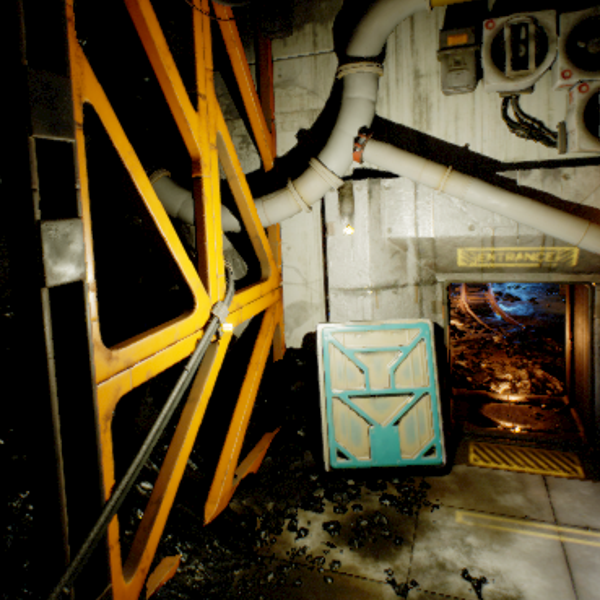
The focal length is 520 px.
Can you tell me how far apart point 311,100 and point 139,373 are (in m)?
5.06

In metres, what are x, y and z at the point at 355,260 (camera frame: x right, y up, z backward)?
(0.78, 0.60, -7.61)

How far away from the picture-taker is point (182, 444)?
218 inches

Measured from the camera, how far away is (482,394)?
32.5ft

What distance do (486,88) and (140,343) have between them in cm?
539

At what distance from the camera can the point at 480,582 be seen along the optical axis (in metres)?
5.54

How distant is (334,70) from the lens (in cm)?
753

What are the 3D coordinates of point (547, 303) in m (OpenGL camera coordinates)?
(7.50, 0.01, -16.69)

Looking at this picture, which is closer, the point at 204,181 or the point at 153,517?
the point at 153,517

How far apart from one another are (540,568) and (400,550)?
1.36 metres

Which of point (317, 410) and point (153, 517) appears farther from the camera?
point (317, 410)

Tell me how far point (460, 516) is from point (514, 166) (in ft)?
14.7

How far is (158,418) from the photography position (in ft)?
16.1

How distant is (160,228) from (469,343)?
378 inches

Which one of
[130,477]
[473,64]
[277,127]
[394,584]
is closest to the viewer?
[130,477]

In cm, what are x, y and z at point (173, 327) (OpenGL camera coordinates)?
(-130, -26, -525)

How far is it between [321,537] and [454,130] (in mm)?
5492

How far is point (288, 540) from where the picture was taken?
6224 millimetres

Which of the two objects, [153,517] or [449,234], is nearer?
[153,517]

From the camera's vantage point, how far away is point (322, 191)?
7342 millimetres

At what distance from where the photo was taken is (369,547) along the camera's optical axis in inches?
241

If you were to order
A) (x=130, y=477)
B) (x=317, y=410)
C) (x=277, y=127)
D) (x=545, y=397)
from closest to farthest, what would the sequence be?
1. (x=130, y=477)
2. (x=277, y=127)
3. (x=317, y=410)
4. (x=545, y=397)

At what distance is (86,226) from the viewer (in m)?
3.94
